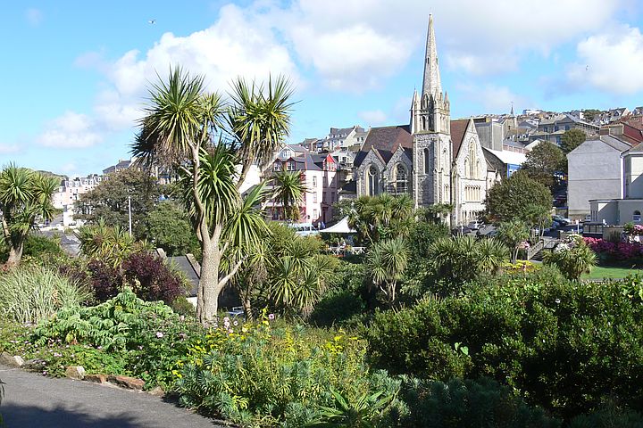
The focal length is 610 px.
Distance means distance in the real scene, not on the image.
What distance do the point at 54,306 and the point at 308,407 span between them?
24.9ft

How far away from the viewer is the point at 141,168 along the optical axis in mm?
12750

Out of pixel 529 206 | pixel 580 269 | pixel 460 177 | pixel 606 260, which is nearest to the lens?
pixel 580 269

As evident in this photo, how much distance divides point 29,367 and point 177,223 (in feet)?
121

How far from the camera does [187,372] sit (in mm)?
7398

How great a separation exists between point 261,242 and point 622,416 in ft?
30.3

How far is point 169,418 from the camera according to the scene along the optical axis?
275 inches

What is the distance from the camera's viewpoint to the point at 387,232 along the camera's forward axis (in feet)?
119

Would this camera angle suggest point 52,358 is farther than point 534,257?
No

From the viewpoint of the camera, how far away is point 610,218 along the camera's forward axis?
52938 mm

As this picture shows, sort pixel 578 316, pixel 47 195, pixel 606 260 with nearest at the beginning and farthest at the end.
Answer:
pixel 578 316
pixel 47 195
pixel 606 260

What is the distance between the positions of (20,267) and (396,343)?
12.6 m

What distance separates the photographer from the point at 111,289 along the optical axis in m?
17.5

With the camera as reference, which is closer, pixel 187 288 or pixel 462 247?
pixel 462 247

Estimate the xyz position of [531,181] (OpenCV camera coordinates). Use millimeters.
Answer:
(20600, -3193, 60094)

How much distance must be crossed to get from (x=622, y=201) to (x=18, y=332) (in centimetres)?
5033

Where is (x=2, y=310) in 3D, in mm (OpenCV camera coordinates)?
(-6139, 1863, 11797)

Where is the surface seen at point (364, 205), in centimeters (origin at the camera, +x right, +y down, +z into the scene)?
(271, -53, 3834)

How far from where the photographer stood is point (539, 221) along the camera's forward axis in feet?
164

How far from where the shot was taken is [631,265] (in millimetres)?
37250

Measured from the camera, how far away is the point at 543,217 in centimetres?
4981

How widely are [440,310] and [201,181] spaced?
18.5 ft

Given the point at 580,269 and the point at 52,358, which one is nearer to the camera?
the point at 52,358
